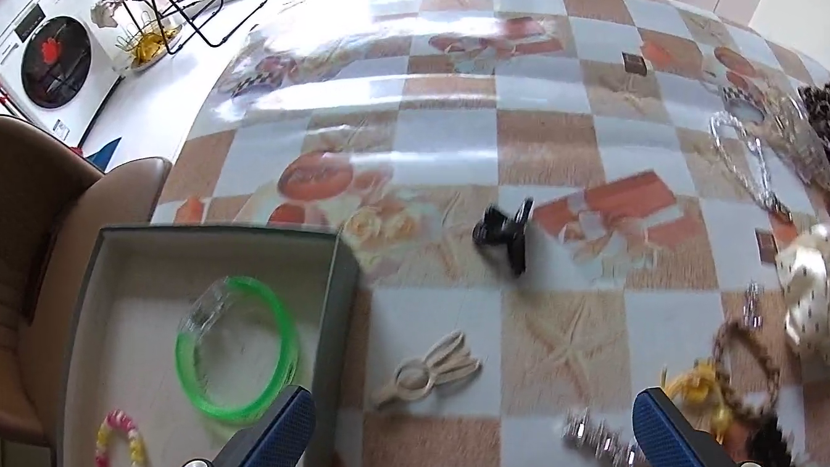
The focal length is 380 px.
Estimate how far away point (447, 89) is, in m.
0.243
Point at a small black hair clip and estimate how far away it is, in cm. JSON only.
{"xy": [497, 229], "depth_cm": 18.9}
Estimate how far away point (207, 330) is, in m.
0.179
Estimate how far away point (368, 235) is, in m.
0.205
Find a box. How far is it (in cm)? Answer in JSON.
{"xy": [147, 273], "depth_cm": 19.1}
